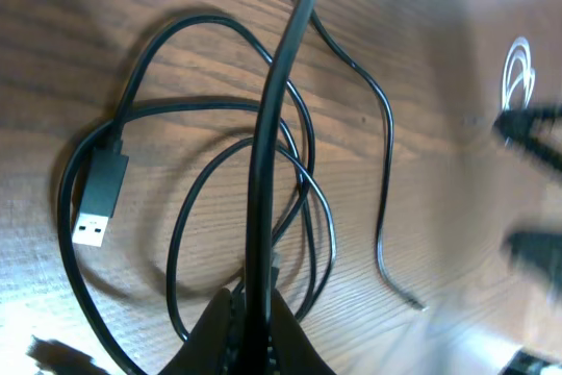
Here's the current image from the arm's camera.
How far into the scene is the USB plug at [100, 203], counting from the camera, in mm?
140 millimeters
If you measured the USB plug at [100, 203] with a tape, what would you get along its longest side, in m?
0.049 meters
